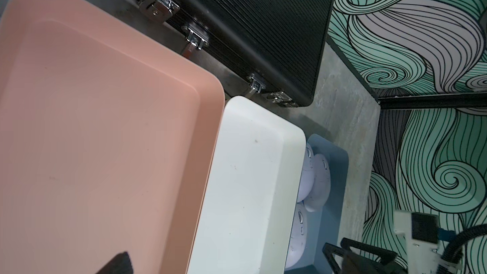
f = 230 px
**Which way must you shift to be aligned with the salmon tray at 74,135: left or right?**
I'd say left.

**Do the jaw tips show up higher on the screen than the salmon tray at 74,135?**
No.

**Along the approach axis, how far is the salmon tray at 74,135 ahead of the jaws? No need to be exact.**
12cm ahead.

